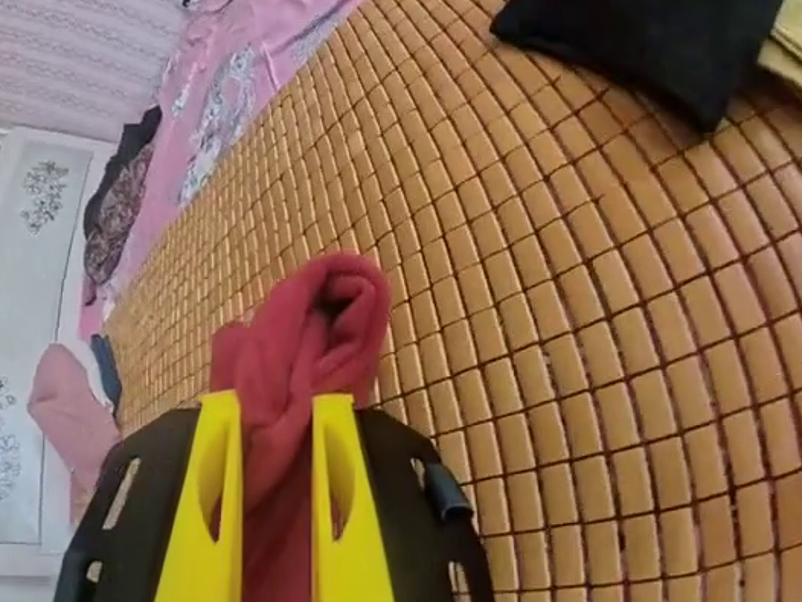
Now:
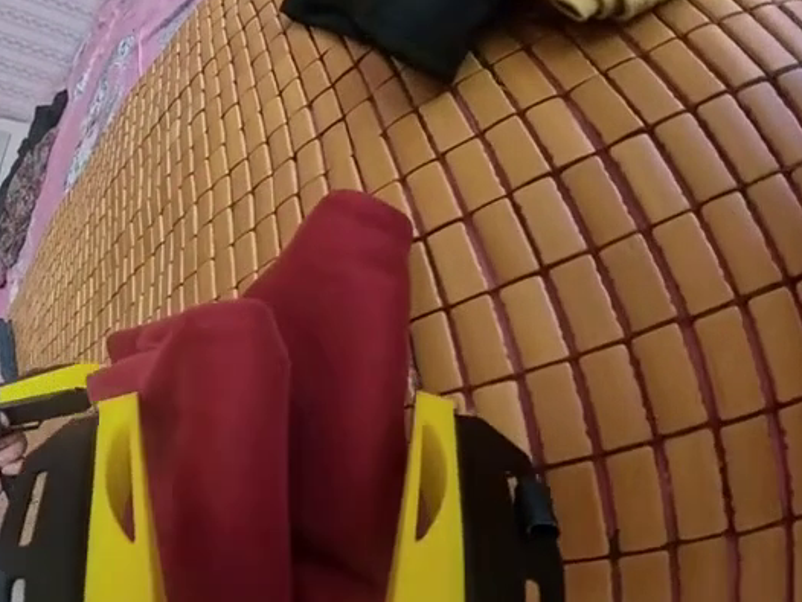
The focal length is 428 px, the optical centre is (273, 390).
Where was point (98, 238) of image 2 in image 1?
[248, 252]
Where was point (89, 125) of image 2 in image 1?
[204, 139]
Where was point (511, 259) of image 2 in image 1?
[782, 298]
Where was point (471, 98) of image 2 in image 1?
[725, 150]
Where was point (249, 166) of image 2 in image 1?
[479, 181]
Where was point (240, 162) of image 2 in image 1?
[465, 177]
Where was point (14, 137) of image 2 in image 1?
[98, 156]
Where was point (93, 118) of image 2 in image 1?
[210, 131]
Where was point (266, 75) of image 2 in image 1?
[480, 93]
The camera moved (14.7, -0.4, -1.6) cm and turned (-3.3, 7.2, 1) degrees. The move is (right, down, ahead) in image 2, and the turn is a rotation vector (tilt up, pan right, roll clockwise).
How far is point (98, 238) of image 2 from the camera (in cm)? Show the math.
Match in image 1: (248, 252)
Lens distortion: too large to triangulate
Depth ≈ 58.9 cm
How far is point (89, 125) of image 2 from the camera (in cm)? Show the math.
Match in image 1: (204, 139)
Lens distortion: too large to triangulate
Depth ≈ 80.1 cm
